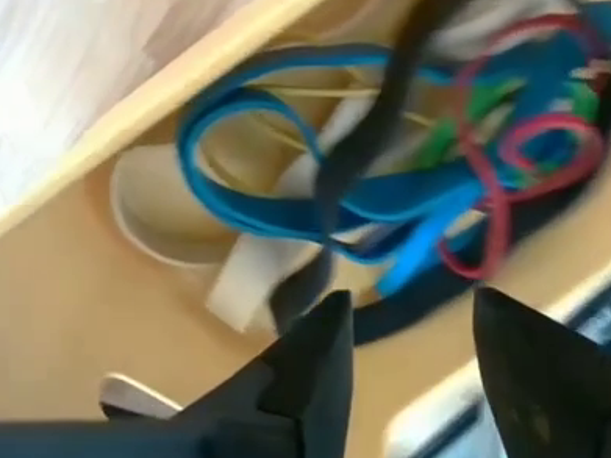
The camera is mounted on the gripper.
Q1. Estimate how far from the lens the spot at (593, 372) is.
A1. 64mm

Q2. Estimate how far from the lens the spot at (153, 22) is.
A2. 148mm

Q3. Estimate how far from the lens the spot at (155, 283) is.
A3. 169mm

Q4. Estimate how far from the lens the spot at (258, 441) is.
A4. 45mm

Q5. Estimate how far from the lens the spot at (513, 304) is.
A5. 92mm

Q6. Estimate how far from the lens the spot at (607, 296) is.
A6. 260mm

